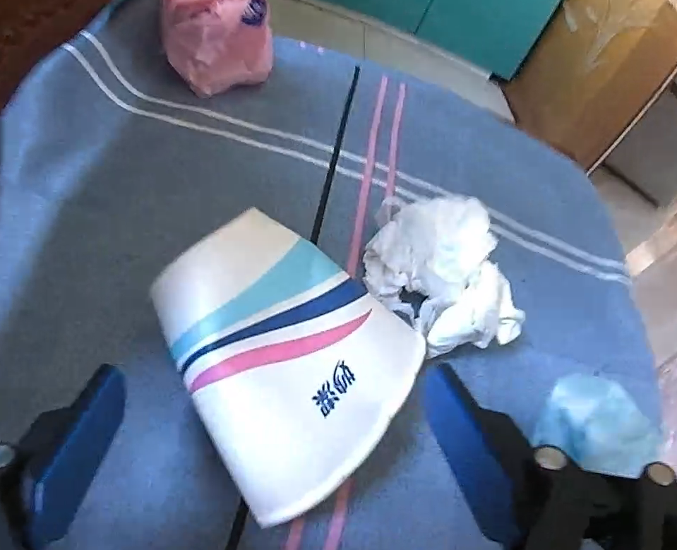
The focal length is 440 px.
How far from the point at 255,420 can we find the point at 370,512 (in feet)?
0.21

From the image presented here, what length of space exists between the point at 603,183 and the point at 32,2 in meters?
1.89

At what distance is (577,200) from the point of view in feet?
1.04

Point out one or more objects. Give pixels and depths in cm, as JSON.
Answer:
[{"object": "paper cup", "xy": [291, 363], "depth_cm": 12.8}, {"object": "blue striped tablecloth", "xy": [79, 223], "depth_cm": 16.1}]

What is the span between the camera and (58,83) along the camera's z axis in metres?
0.18

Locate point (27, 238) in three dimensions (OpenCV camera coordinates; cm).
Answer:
(-13.0, -1.4, 14.8)

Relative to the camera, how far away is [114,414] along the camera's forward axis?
9.3cm

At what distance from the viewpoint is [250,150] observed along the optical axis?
8.62 inches

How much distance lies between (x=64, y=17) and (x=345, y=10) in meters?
1.48

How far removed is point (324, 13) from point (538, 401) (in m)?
1.49

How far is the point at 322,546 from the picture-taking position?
13.2 cm

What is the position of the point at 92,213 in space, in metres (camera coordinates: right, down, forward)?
(-0.107, -0.026, 0.166)

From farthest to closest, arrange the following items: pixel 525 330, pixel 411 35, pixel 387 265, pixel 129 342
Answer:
1. pixel 411 35
2. pixel 525 330
3. pixel 387 265
4. pixel 129 342

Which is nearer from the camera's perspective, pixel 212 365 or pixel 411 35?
pixel 212 365

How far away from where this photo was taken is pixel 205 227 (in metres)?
0.18

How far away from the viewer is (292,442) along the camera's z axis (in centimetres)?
12.2

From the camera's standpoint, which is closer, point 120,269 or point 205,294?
point 205,294

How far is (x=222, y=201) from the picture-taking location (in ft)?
0.64
